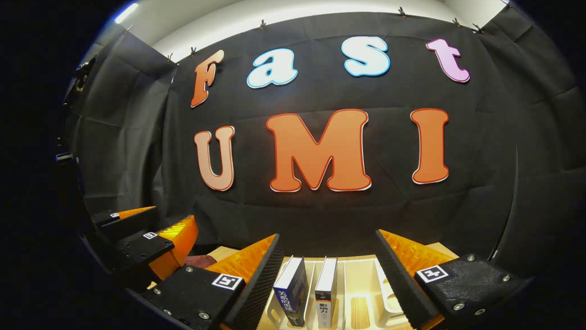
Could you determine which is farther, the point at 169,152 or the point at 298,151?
the point at 169,152

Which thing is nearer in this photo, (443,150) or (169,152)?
(443,150)

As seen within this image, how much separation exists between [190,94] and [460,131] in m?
1.151

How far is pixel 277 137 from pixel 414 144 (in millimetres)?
443

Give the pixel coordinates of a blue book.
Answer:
[292,291]

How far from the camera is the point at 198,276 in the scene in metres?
0.066

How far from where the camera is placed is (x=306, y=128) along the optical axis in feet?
1.836

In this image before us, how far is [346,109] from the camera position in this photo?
0.529 metres

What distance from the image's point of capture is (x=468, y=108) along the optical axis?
1.395ft

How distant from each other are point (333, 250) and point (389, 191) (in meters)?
0.326

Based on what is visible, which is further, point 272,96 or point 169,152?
point 169,152

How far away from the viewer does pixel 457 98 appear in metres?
0.435

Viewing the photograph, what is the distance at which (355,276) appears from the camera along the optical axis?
362 mm

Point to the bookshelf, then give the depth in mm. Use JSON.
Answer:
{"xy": [360, 286], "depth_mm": 355}

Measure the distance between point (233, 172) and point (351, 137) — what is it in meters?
0.436

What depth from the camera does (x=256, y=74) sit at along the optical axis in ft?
2.015

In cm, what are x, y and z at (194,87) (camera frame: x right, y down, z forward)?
(-48.6, -41.6, 72.9)

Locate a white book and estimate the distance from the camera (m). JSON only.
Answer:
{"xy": [325, 290], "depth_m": 0.303}

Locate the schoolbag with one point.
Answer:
[198,261]

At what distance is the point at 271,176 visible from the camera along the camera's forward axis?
61.7 cm

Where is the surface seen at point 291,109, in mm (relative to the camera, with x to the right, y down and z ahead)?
(-8, -205, 577)
